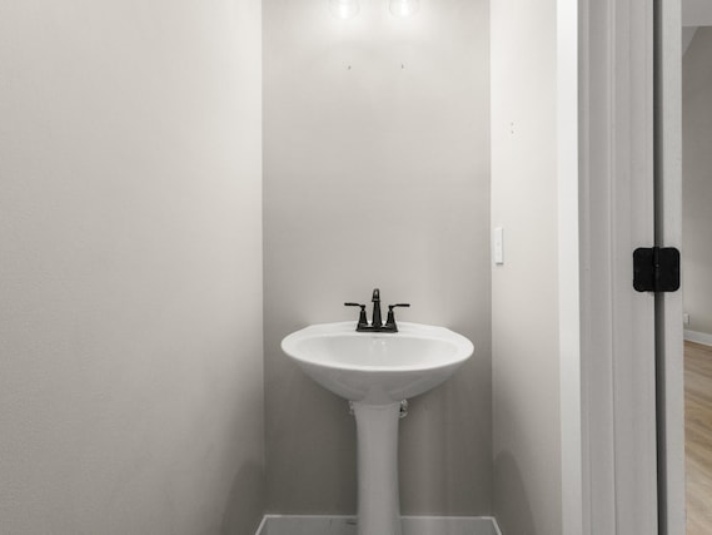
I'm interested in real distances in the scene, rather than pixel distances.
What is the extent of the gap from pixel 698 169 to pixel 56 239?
6.02 meters

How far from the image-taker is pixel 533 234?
3.57ft

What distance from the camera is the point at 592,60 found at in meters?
0.75

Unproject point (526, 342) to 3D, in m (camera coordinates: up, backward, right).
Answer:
(-0.22, -1.16, 0.50)

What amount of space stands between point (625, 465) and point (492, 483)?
89 centimetres

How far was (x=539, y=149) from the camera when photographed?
1.03 m

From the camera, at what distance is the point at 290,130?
1.60 m

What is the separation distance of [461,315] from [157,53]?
4.08 ft

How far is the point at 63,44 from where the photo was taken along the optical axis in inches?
25.3

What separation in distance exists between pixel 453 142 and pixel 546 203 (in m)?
0.66

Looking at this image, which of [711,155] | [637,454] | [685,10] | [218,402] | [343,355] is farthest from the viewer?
[711,155]

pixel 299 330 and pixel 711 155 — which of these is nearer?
pixel 299 330

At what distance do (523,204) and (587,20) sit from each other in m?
0.52

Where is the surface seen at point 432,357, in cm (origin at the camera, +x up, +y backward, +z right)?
(-30, -134, 26)

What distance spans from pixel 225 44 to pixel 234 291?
30.7 inches

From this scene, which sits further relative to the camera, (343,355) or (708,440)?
(708,440)

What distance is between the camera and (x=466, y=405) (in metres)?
1.52

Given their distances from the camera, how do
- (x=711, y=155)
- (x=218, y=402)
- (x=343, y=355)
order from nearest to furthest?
(x=218, y=402) → (x=343, y=355) → (x=711, y=155)

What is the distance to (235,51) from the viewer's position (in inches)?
53.4

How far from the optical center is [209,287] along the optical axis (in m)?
1.14

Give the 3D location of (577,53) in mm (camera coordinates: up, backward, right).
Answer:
(412, -752, 427)

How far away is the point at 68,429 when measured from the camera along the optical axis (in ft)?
2.12

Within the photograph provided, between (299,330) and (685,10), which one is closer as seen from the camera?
(299,330)
